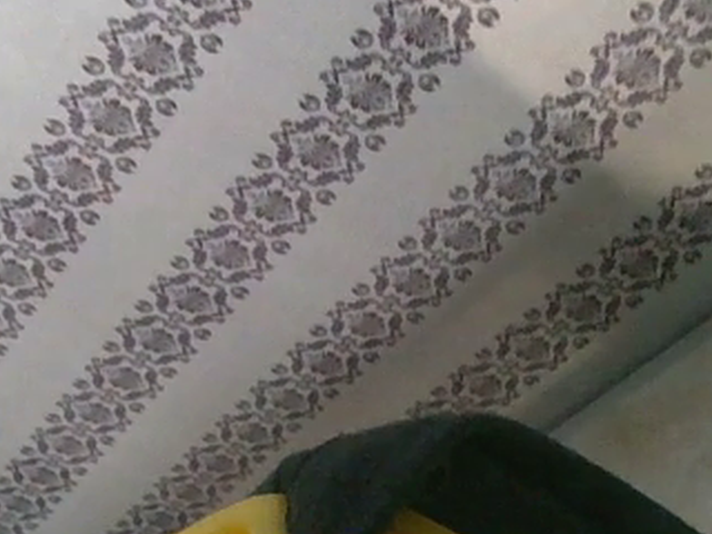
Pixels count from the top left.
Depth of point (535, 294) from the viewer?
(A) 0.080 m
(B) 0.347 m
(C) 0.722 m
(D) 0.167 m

C

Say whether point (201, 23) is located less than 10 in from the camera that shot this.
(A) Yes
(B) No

B

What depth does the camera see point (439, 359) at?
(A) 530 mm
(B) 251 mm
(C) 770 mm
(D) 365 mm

C

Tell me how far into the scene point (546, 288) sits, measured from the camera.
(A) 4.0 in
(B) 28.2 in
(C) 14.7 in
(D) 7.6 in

B

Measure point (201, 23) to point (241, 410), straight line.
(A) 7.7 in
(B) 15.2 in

B

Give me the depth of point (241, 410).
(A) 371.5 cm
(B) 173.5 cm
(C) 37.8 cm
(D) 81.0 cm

D

